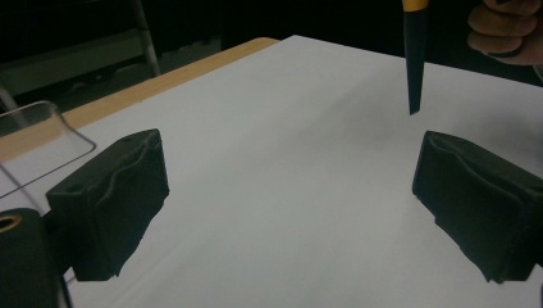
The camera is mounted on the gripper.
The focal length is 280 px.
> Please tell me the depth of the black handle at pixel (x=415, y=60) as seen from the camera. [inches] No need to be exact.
9
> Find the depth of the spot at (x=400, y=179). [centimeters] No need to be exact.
28
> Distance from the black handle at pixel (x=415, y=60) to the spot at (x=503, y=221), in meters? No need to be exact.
0.21
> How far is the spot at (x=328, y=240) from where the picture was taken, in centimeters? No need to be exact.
22
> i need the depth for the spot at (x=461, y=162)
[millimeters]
72
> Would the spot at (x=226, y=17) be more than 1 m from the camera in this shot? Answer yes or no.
Yes
